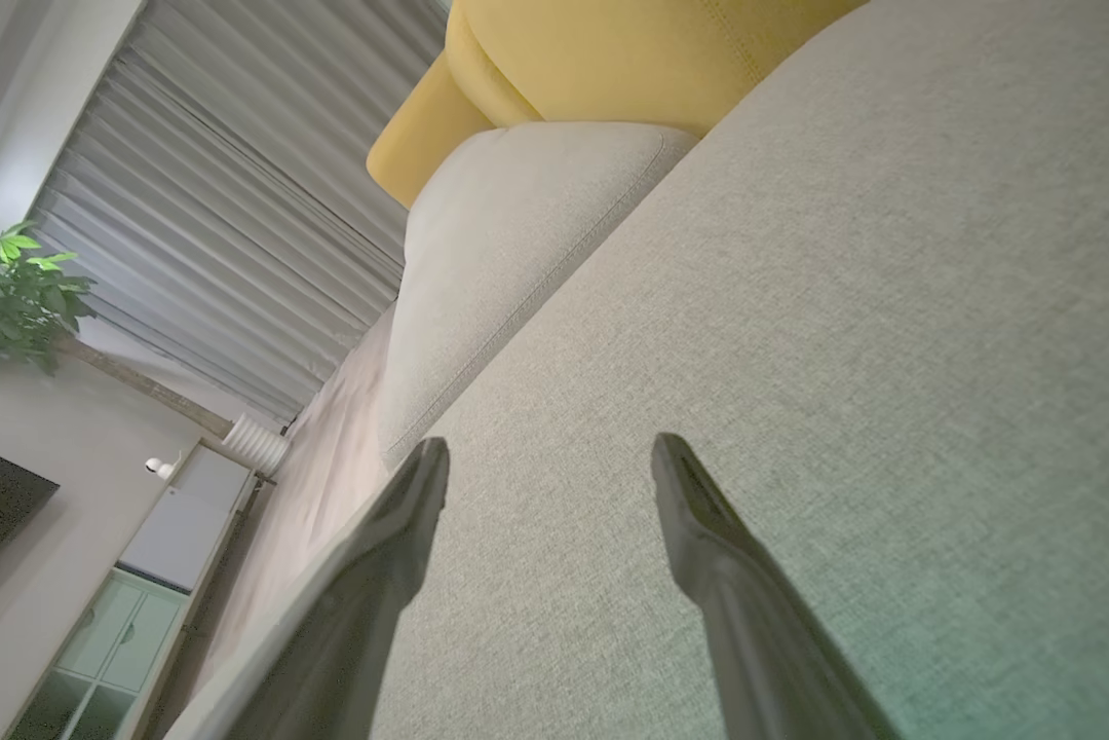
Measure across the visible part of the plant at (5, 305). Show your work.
Physical size ≈ 70.1 cm
Opposite edges: (2, 231), (9, 362)
Size in pixels = √((9 - 2)² + (362 - 231)²) = 131 px
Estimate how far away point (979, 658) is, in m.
0.11
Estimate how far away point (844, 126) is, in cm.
24.6
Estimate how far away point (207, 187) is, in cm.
315.1
